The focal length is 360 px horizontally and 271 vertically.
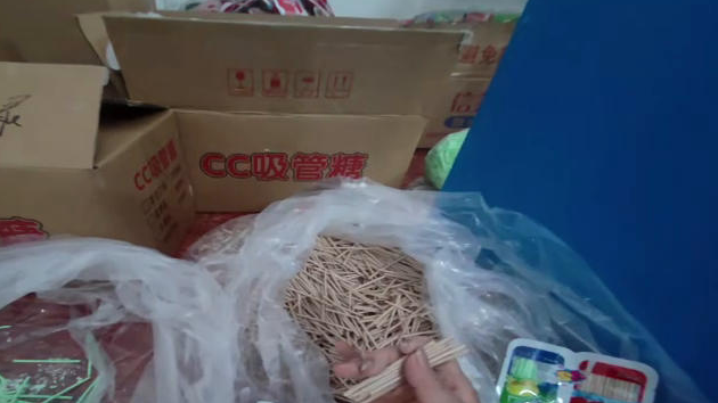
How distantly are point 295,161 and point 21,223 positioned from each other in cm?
43.8

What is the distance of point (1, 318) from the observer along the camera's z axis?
36.9cm

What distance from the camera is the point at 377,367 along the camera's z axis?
21.8cm

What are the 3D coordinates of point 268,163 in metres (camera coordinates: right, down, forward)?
(-0.163, -0.091, 0.666)

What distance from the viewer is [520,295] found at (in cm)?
42.1

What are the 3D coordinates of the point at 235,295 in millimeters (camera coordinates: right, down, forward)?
(-131, 130, 351)

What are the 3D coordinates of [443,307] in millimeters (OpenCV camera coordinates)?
(100, 165, 425)

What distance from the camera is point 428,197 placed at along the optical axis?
47.7cm

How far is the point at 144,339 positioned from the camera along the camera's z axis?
370 millimetres

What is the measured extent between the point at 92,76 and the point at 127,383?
0.436 m

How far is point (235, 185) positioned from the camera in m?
0.688

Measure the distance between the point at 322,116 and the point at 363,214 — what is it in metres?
0.263

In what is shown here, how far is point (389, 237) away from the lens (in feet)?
1.543

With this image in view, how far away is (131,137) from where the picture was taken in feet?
1.395

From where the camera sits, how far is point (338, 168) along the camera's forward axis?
0.704m

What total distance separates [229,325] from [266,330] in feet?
0.140
